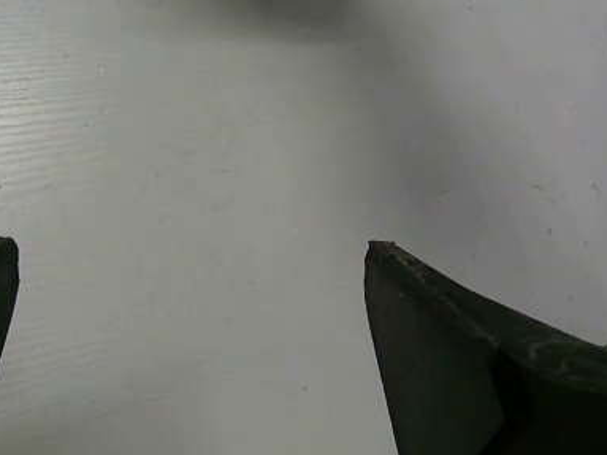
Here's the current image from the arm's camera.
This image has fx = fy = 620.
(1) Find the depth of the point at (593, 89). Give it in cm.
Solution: Looks like 59.8 centimetres.
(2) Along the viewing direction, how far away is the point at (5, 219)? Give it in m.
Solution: The point at (5, 219) sits about 0.264 metres away.
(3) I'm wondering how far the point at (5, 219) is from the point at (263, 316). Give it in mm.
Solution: That's roughly 149 millimetres.
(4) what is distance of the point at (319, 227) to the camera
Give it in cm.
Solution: Approximately 37.9 centimetres.
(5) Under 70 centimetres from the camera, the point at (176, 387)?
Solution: yes
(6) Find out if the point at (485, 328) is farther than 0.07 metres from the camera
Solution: yes
